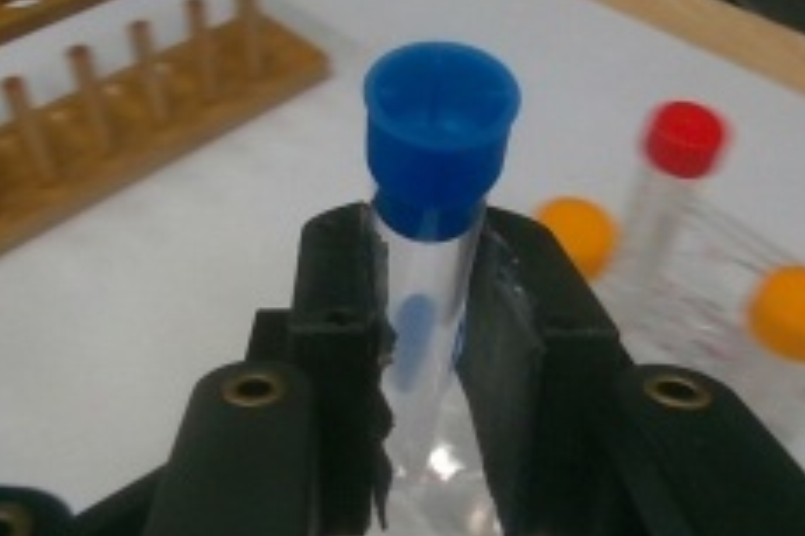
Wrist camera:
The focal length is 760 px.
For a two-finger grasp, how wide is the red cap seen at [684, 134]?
Approximately 1.8cm.
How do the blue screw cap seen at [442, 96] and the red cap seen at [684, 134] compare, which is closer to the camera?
That would be the blue screw cap.
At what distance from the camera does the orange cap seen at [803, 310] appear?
Looks like 16.7cm.
